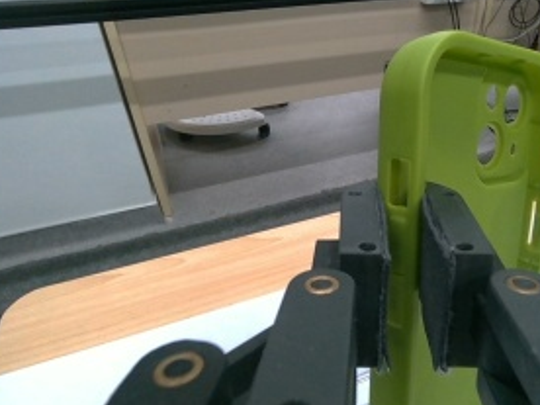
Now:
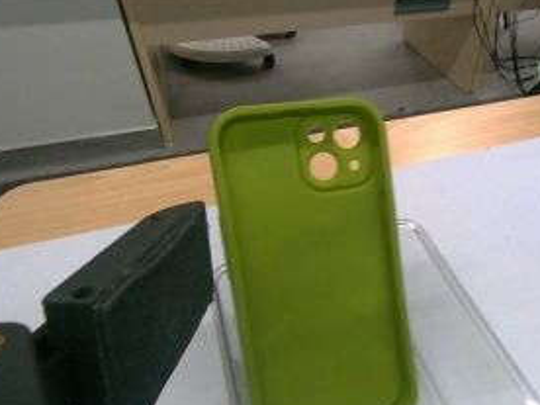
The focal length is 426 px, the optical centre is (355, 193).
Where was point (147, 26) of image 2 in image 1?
[147, 106]
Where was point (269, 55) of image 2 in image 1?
[263, 125]
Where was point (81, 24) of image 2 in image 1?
[83, 109]
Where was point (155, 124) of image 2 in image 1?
[155, 200]
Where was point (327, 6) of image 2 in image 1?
[320, 77]
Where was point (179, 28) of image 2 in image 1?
[177, 106]
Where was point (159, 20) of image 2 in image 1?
[158, 100]
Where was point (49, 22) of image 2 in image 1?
[52, 109]
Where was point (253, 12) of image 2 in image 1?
[249, 87]
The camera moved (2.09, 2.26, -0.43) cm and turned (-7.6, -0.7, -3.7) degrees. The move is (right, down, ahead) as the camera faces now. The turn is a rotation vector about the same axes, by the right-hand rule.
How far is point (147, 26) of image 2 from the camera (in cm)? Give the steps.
Match in image 1: (147, 106)
Lens distortion: small
Corrected for the turn = (147, 106) rotated by (7.6, 0.7, 3.7) degrees = (154, 32)
Disparity in x = 154 − 147 = 7 px, too small to triangulate
Depth by eye ≈ 117.1 cm
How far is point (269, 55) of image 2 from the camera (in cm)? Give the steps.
Match in image 1: (263, 125)
Lens distortion: small
Corrected for the turn = (263, 125) rotated by (7.6, 0.7, 3.7) degrees = (272, 60)
Disparity in y = 60 − 55 = 5 px, too small to triangulate
Depth by eye ≈ 179.8 cm
